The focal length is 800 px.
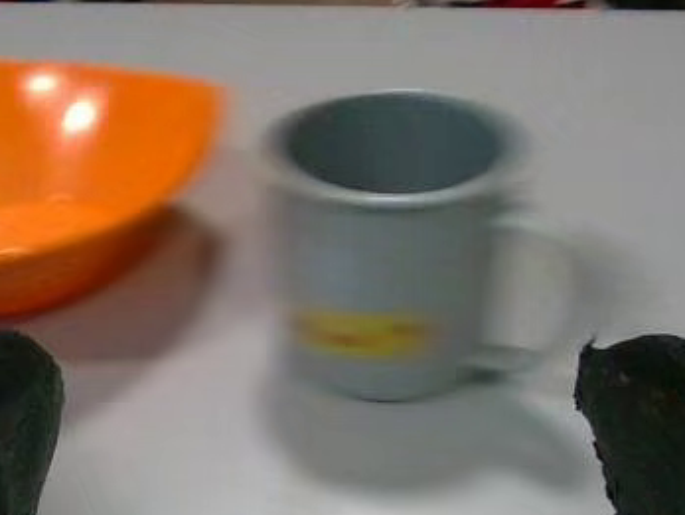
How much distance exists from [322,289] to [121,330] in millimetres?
96

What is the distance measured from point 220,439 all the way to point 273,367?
1.37 inches

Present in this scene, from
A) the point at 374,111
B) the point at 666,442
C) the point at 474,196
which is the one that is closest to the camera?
the point at 666,442

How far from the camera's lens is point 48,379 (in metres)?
0.093

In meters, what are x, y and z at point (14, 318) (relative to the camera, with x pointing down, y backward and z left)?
(0.024, -0.298, 0.126)

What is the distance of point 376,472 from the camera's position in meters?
0.235

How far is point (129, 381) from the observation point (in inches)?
10.61

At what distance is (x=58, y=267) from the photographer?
266 mm

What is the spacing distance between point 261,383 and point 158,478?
49mm

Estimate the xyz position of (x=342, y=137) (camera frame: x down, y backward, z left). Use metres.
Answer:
(-0.041, -0.277, 0.000)

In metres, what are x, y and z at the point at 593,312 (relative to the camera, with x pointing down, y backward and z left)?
(0.020, -0.290, -0.088)

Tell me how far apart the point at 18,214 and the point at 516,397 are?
0.235 metres

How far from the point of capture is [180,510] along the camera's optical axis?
0.737ft

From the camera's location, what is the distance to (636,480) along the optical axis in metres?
0.090

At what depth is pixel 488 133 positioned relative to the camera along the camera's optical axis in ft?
0.816

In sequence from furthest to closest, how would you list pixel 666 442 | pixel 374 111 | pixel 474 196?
pixel 374 111, pixel 474 196, pixel 666 442

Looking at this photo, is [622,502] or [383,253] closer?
[622,502]

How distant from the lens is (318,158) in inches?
10.83

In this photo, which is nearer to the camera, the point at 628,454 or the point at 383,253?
the point at 628,454

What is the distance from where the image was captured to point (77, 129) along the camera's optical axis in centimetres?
36.6

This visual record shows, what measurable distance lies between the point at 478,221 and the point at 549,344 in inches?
2.86
